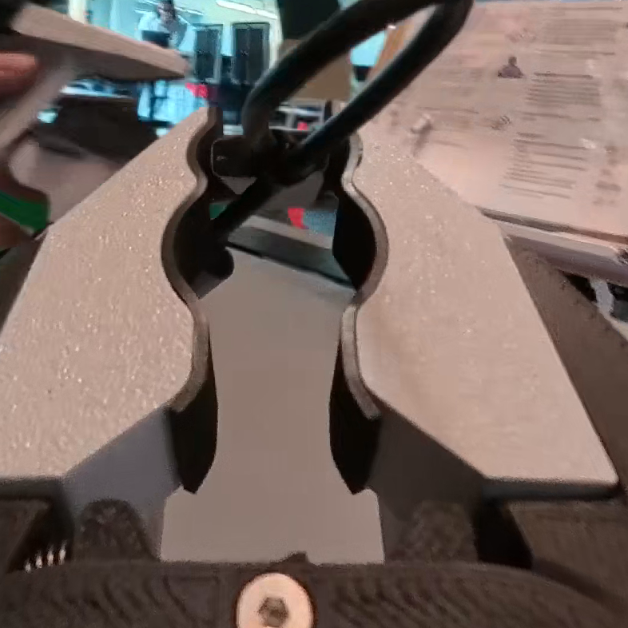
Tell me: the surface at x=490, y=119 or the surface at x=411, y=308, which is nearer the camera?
the surface at x=411, y=308
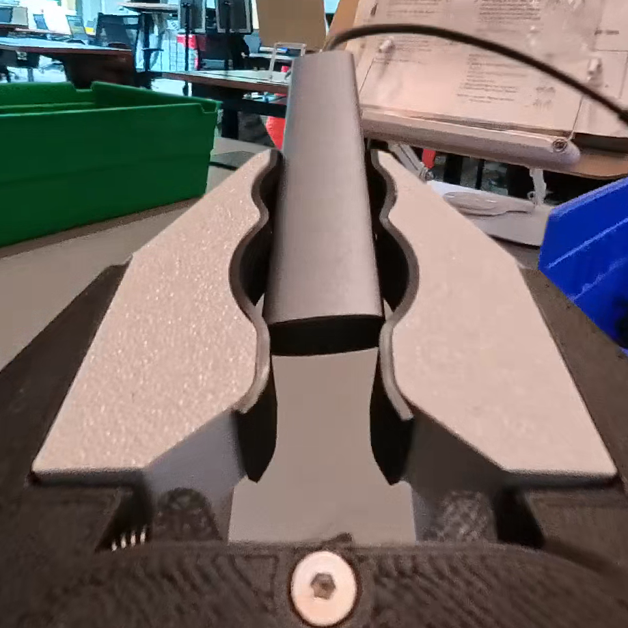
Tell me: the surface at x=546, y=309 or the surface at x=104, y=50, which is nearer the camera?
the surface at x=546, y=309
